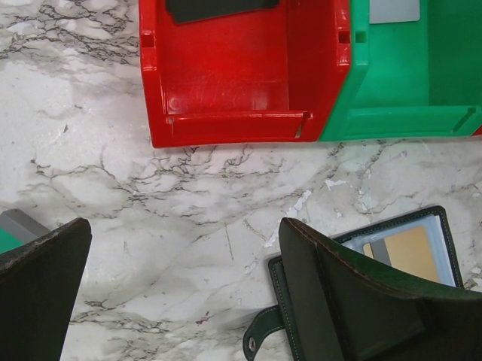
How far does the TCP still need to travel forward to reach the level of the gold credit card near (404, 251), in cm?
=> 4.6
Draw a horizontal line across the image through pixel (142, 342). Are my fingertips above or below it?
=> Above
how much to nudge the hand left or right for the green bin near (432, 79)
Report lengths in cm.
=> right 19.8
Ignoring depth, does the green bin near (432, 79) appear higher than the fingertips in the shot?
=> Yes
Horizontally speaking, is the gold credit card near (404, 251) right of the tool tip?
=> Yes
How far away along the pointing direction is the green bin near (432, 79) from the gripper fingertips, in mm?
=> 153
